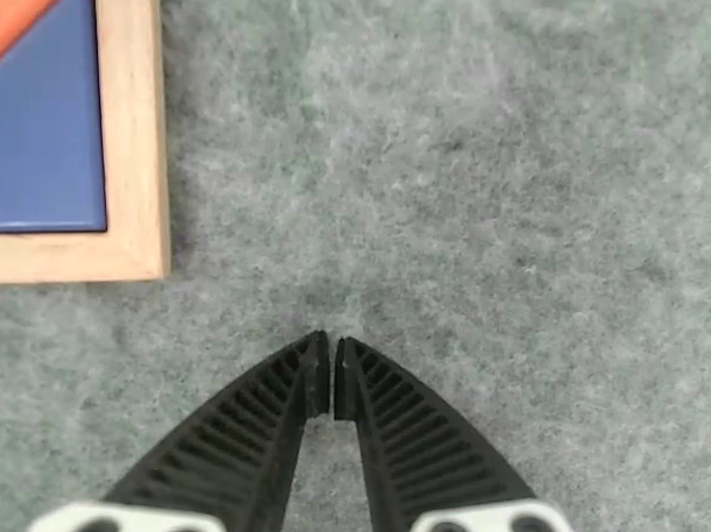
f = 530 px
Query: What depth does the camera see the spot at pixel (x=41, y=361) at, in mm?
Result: 115 mm
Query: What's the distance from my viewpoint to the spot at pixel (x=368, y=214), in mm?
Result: 122 mm
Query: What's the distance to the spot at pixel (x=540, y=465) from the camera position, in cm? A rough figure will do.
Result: 14 cm
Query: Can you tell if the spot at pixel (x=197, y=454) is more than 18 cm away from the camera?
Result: nope
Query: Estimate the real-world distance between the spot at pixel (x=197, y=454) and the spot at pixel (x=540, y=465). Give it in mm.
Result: 91 mm
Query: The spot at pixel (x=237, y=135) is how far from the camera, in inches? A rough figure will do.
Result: 5 in
